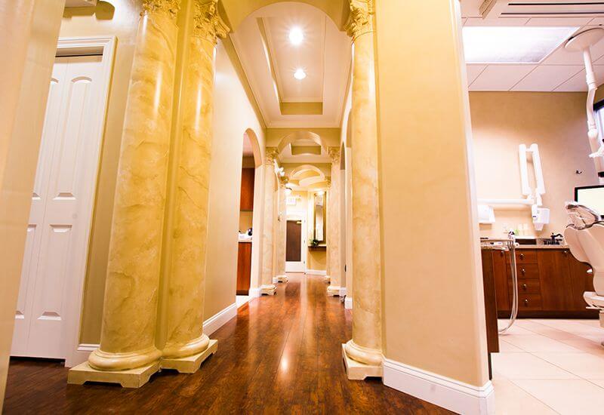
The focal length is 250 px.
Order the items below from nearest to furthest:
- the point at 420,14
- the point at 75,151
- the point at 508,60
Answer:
the point at 420,14, the point at 75,151, the point at 508,60

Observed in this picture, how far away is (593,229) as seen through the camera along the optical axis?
76.9 inches

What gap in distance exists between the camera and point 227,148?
111 inches

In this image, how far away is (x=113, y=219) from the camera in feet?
5.19

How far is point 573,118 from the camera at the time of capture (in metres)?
4.12

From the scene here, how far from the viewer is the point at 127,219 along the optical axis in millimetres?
1561

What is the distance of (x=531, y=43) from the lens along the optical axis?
338 cm

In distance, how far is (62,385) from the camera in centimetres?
144

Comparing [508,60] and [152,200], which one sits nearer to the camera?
[152,200]

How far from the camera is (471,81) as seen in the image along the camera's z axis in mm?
4031

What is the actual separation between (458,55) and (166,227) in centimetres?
212

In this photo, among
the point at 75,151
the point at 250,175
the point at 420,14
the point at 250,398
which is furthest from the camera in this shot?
the point at 250,175

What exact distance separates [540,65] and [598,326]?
3.52 metres

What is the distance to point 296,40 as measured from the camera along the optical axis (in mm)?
3297

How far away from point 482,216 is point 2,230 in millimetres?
4691

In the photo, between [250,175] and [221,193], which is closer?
[221,193]

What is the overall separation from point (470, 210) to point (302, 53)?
10.6 feet

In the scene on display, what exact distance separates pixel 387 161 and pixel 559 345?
240 centimetres

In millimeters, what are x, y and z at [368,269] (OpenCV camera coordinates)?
(433, 408, 1659)

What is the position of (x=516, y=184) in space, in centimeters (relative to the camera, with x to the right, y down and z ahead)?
(338, -36, 399)

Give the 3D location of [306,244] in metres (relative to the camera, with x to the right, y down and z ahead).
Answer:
(0.15, 1.32, 9.11)

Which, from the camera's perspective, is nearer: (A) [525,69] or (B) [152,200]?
(B) [152,200]

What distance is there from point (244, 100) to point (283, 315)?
9.67 feet
